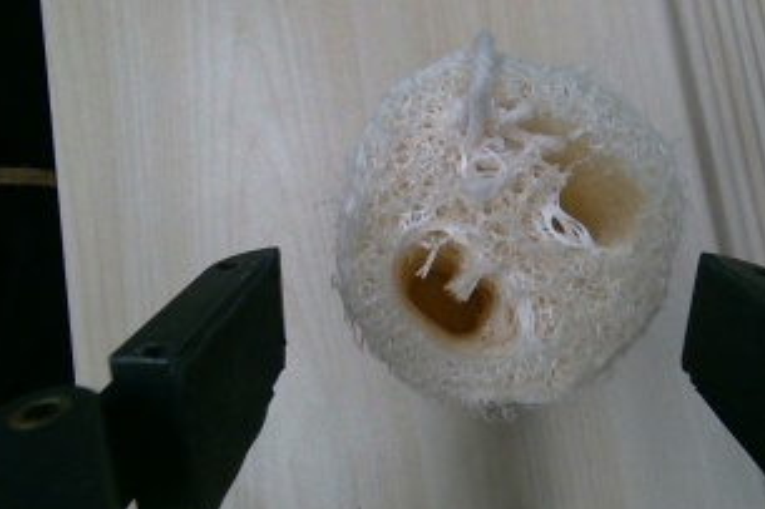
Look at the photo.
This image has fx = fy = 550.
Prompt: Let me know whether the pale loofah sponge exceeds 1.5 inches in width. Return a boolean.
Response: True

